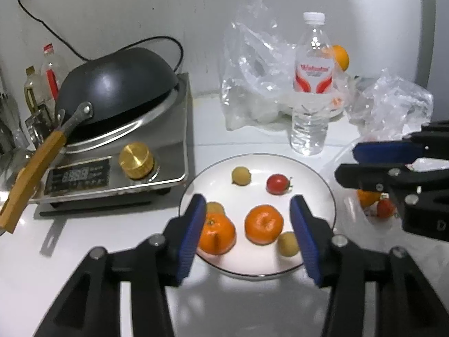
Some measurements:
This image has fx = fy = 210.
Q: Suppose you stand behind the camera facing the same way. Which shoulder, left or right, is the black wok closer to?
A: left
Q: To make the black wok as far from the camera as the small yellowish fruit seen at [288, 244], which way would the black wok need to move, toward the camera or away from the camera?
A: toward the camera
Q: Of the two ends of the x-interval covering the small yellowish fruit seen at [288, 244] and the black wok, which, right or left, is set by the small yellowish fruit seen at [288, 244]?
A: right
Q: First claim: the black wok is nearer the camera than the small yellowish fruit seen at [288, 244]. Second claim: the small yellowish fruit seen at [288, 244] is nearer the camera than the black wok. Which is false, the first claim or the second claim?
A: the first claim
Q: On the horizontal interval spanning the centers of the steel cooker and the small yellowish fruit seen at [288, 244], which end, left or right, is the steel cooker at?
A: left
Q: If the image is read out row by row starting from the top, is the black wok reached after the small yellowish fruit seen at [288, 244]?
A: no
